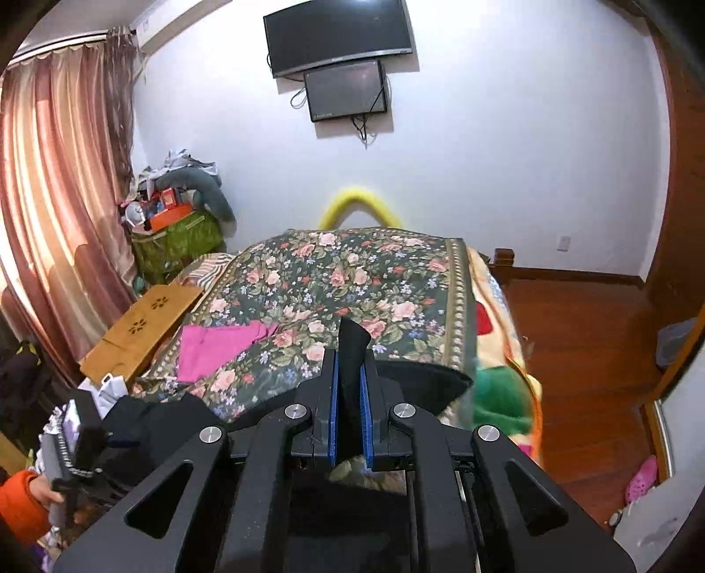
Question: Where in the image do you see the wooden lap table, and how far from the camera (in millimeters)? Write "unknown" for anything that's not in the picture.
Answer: x=141, y=326, 746 mm

